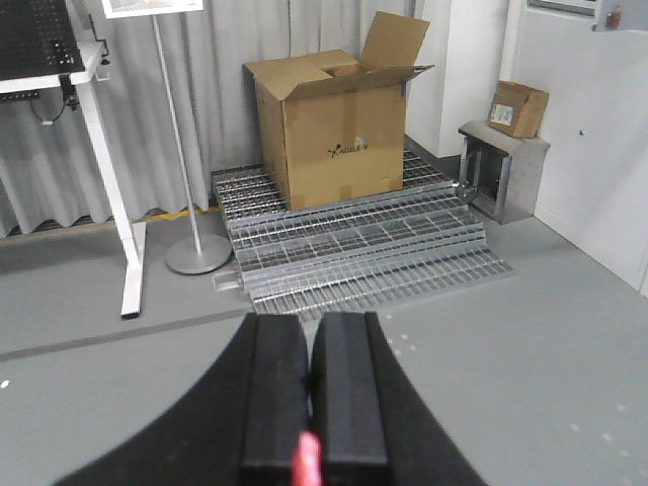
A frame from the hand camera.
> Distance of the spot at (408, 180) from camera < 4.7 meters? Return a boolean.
True
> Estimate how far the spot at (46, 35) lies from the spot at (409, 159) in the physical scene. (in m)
1.53 meters
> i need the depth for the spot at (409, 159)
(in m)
2.32 meters
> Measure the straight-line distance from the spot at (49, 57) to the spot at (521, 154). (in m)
1.72 meters
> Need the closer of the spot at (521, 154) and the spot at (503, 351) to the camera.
The spot at (503, 351)
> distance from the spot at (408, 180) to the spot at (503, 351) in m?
0.84 meters
